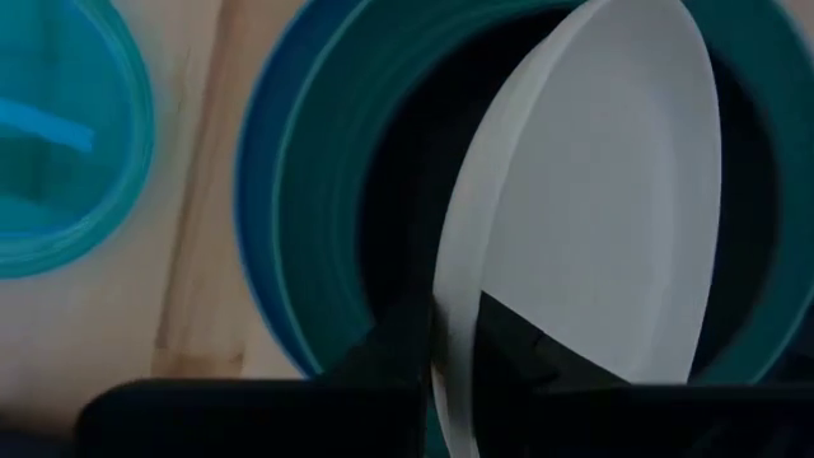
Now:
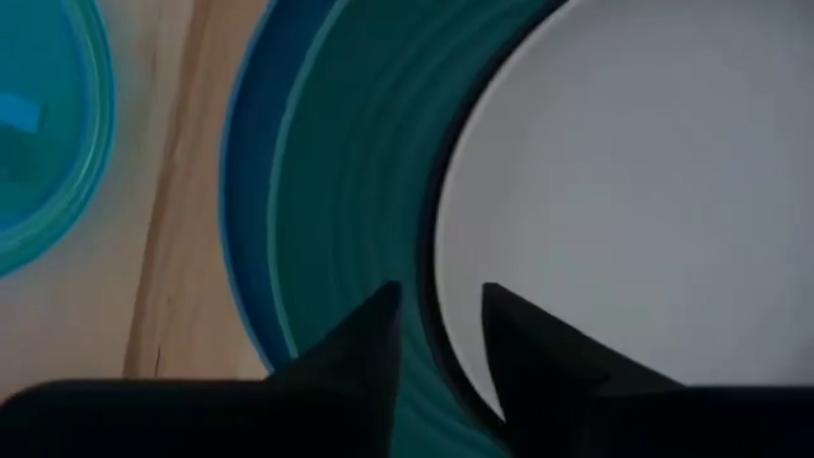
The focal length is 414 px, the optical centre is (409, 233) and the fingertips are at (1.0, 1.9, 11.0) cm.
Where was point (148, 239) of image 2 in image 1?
[176, 237]
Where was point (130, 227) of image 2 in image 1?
[161, 228]
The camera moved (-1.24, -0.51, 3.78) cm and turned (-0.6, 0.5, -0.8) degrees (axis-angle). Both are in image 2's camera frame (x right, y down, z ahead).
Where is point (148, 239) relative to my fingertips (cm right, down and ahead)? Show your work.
In image 1: (176, 237)
Lens distortion: small
With the camera's turn undone = (176, 237) rotated by (0.6, -0.5, 0.8) degrees = (171, 229)
Parallax in x = 171 - 148 = 23 px
Pixels from centre = 171 - 409 = -238 px
Depth = (focal length × move right - pixels from centre × move ahead) / parallax = (414 × (-1.24) - (-238) × 3.78) / 23 = (-513.36 - (-899.64)) / 23 = 386.28 / 23 = 16.8 cm
Right of the camera ≈ -10.8 cm
Down from the camera ≈ 0.3 cm
From the fingertips = (right, down, depth) - fingertips = (-10.8, 0.3, 16.8) - (1.0, 1.9, 11.0) = (-11.8, -1.6, 5.8) cm
Between the fingers? no
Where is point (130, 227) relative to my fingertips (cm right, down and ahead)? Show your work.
In image 1: (161, 228)
Lens distortion: small
With the camera's turn undone = (161, 228) rotated by (0.6, -0.5, 0.8) degrees = (156, 220)
Parallax in x = 156 - 130 = 26 px
Pixels from centre = 156 - 409 = -253 px
Depth = (focal length × move right - pixels from centre × move ahead) / parallax = (414 × (-1.24) - (-253) × 3.78) / 26 = (-513.36 - (-956.34)) / 26 = 442.98 / 26 = 17.0 cm
Right of the camera ≈ -11.6 cm
Down from the camera ≈ -0.3 cm
From the fingertips = (right, down, depth) - fingertips = (-11.6, -0.3, 17.0) - (1.0, 1.9, 11.0) = (-12.6, -2.2, 6.0) cm
Between the fingers? no
